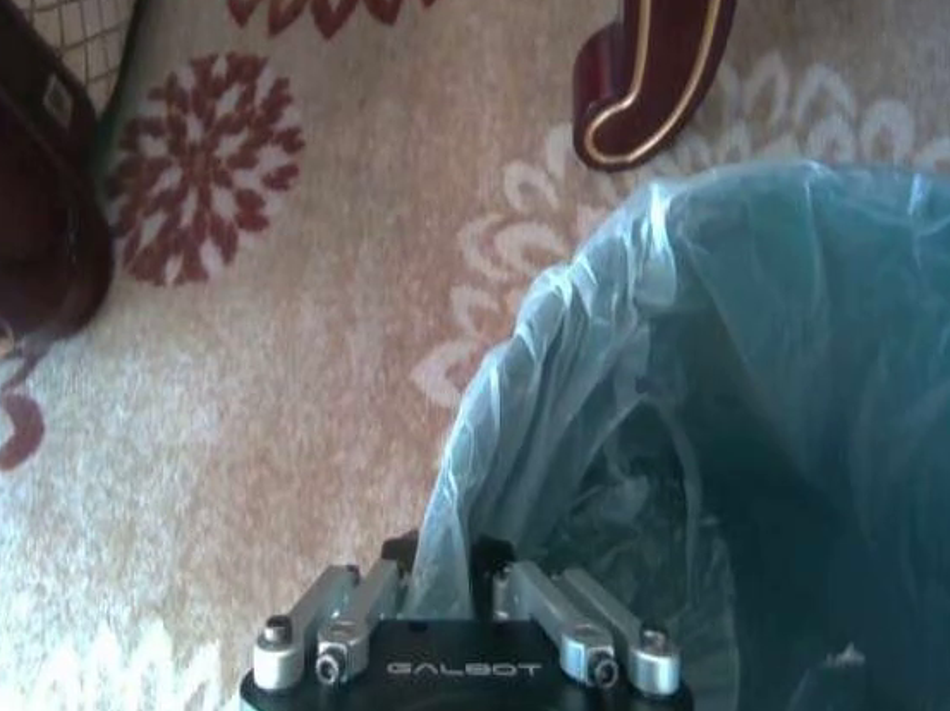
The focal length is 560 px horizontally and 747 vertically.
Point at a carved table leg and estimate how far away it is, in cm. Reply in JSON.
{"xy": [651, 59], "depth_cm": 37.3}
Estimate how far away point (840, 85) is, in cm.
42.8
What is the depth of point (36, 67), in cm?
46.5
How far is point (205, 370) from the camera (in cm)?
44.8
